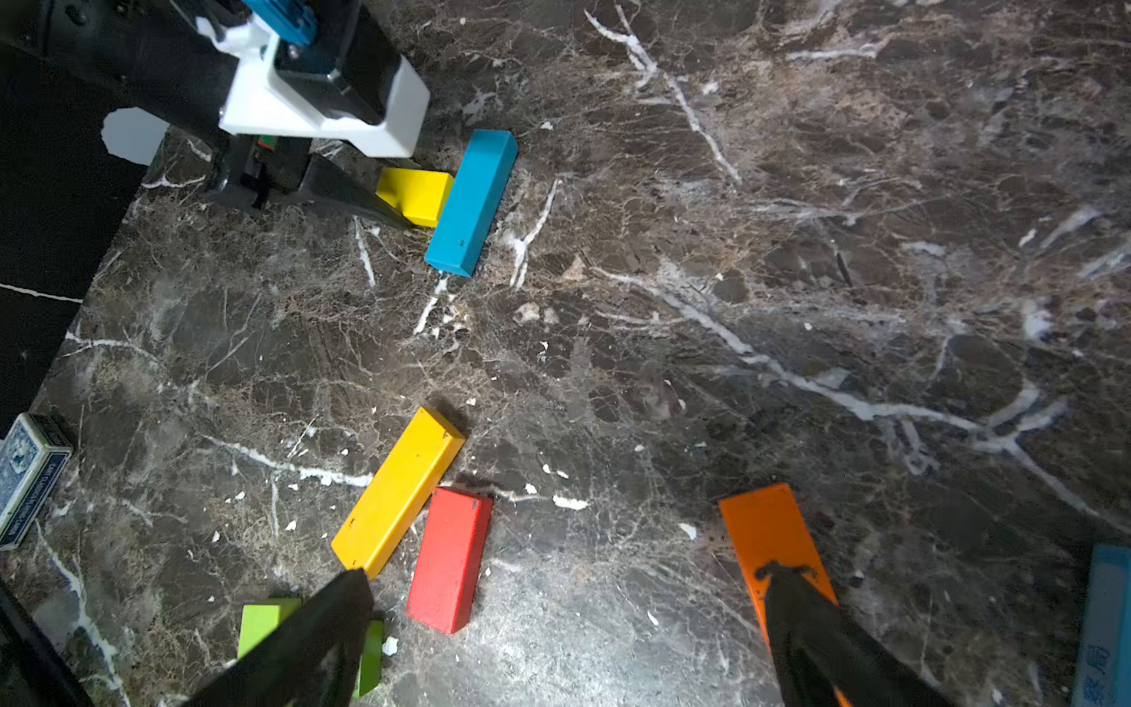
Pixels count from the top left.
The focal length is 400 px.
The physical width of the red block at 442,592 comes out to 3 cm.
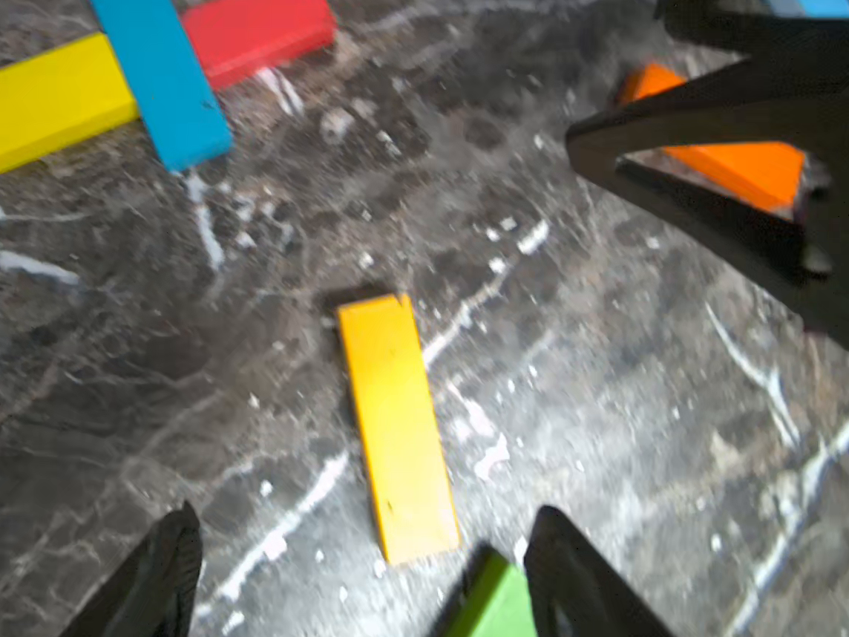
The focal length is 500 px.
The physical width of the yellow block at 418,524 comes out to 3 cm.
